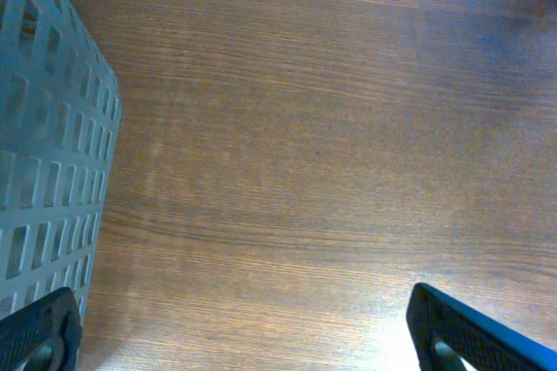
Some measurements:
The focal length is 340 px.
1. I need to line up with the grey slotted basket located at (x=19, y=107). How far sideways? Give it in centimeters. Return JSON. Positive means right.
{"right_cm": -12.1}
2. how much further forward from the fingertips to the grey slotted basket
Give it in centimeters. Return JSON.
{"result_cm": 10.8}
3. From what the wrist cam shows, up or down to be dead-on the grey slotted basket? Return JSON.
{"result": "up"}
